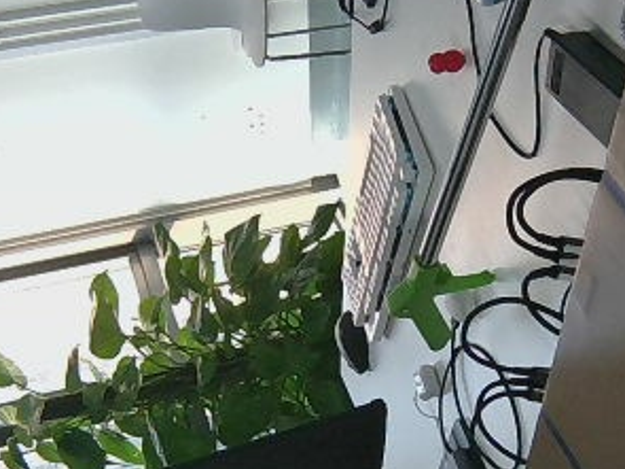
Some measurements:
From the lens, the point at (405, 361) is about 137.2cm away.
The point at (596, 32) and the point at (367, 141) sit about 60.8cm from each other.
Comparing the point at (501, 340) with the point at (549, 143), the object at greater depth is the point at (501, 340).
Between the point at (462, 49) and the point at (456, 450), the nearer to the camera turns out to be the point at (462, 49).
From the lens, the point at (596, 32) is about 73.1cm away.
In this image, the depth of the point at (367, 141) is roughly 132.3cm.
